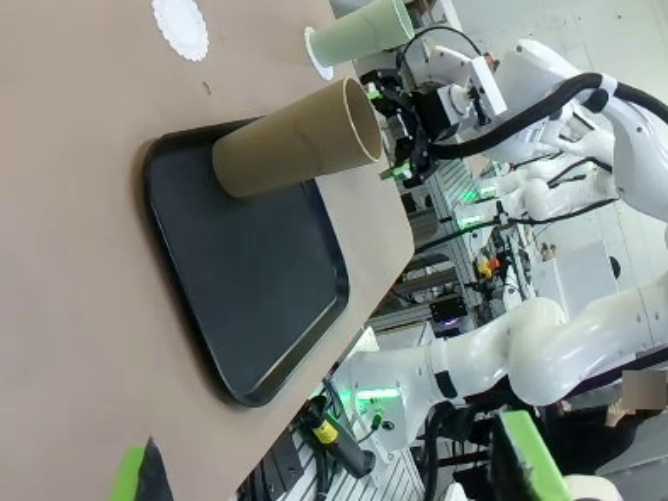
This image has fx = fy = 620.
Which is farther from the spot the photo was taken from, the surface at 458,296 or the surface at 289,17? the surface at 458,296
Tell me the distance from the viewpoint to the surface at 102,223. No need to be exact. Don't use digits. four hundred forty-seven millimetres
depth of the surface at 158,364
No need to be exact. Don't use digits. four hundred sixty-four millimetres
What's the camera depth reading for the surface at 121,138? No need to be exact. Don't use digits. four hundred ninety-one millimetres
